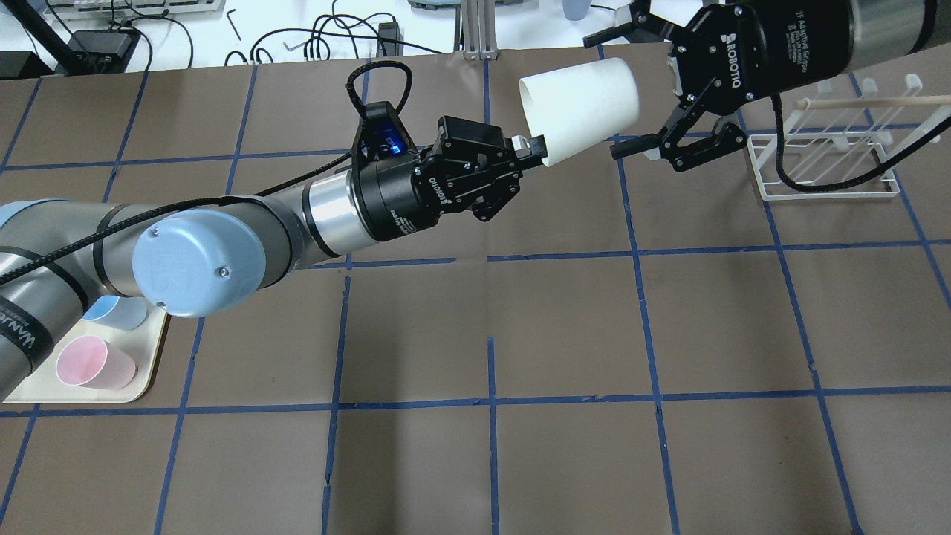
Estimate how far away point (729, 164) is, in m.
0.94
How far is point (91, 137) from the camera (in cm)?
104.5
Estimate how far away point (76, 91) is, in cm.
109.9
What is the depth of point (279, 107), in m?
1.05
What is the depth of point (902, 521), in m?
0.69
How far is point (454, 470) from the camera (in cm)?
74.8
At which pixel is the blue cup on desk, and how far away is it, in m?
(574, 10), 1.178 m
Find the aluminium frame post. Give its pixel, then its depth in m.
(479, 16), 0.972 m
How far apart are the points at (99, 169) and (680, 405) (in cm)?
113.3
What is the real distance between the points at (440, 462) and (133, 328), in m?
0.56
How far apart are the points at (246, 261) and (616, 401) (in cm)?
57.9
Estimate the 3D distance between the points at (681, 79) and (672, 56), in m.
0.02
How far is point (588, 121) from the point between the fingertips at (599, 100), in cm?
3.3
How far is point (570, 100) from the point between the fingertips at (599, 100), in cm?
3.9
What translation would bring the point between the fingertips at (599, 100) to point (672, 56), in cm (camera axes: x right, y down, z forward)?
5.0, -2.5, -2.8
